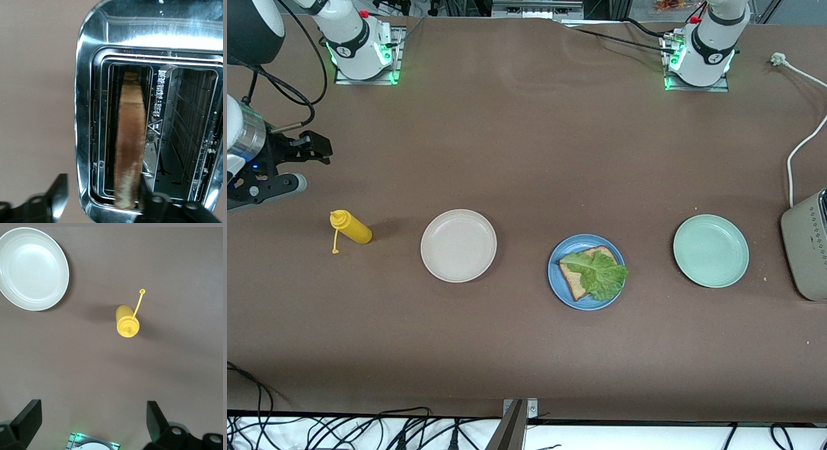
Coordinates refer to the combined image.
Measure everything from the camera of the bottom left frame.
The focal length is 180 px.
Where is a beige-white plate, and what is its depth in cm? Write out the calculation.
Location: (30, 268)
Edge pixels: (3, 295), (56, 242)
Size in the image = √((56 - 3)² + (295 - 242)²) = 75 px
True size ≈ 20.0 cm
Depth = focal length × true size / size in the image = 180 × 20.0 / 75 = 48.0 cm
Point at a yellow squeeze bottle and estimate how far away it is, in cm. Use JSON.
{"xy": [127, 322], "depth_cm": 36.7}
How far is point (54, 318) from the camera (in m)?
0.52
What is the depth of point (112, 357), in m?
0.56
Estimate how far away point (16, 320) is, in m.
0.53
